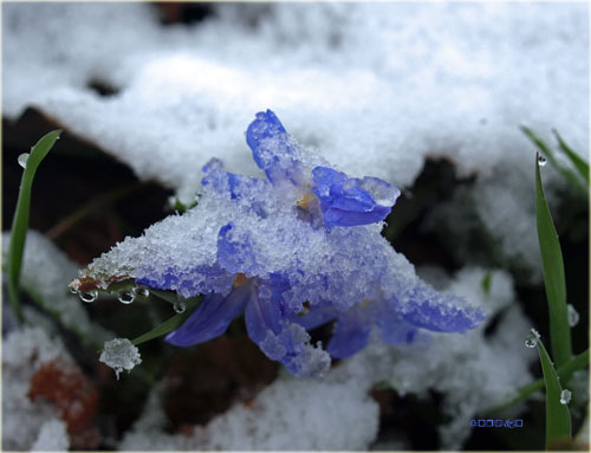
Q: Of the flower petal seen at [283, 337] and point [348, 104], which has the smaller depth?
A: flower petal seen at [283, 337]
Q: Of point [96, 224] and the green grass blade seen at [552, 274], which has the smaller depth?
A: green grass blade seen at [552, 274]
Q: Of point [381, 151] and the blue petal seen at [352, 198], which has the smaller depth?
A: blue petal seen at [352, 198]
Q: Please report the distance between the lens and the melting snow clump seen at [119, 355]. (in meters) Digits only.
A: 0.156
